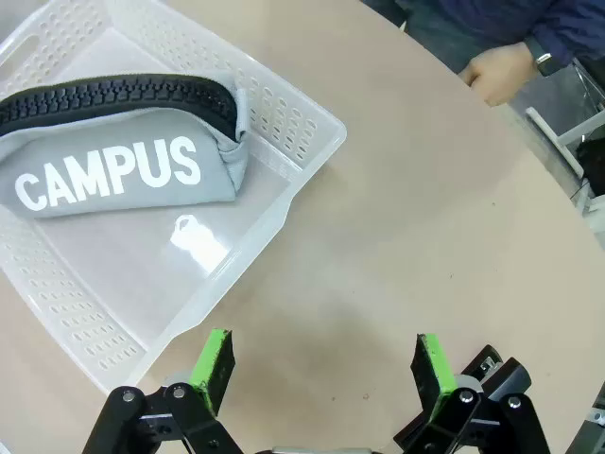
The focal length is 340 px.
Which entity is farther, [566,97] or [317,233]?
[566,97]

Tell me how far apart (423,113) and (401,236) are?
0.125 metres

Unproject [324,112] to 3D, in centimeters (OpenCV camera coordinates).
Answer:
(1.4, -7.6, 20.4)

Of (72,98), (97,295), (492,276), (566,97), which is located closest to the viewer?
(72,98)

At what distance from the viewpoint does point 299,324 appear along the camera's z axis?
257 mm

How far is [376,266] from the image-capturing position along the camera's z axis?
27.1 centimetres

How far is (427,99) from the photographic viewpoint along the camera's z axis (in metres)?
0.303

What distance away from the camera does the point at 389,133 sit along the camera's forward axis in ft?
0.956

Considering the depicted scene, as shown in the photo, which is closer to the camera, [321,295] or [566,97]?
[321,295]

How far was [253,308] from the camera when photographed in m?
0.255

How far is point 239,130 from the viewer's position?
0.202 metres

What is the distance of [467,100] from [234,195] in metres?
0.254

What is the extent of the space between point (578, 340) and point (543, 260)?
0.114 metres

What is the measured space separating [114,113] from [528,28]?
448mm

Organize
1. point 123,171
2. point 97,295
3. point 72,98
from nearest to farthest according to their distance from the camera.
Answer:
point 72,98
point 123,171
point 97,295

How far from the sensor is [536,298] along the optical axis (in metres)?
0.285

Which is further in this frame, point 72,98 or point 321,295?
point 321,295

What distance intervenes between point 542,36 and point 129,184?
1.506 feet

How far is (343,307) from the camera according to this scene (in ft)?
0.862

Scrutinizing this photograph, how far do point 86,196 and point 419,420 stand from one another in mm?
320

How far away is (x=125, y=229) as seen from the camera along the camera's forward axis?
25.0cm

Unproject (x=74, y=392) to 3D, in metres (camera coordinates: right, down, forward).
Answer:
(-0.195, 0.136, 0.224)

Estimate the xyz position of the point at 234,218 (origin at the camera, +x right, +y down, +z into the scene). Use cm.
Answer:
(-5.2, -1.1, 25.9)
